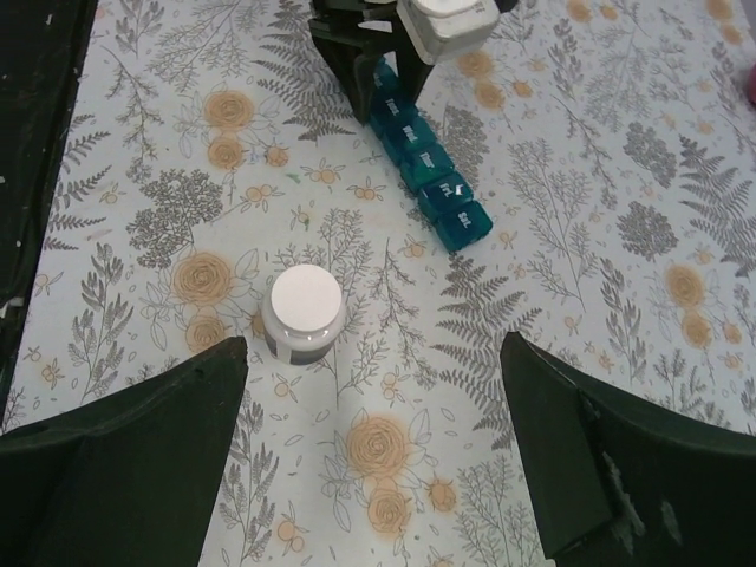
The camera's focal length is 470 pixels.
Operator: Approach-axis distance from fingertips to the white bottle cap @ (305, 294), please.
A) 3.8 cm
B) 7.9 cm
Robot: B
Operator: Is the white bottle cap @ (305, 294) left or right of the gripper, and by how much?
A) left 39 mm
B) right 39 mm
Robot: A
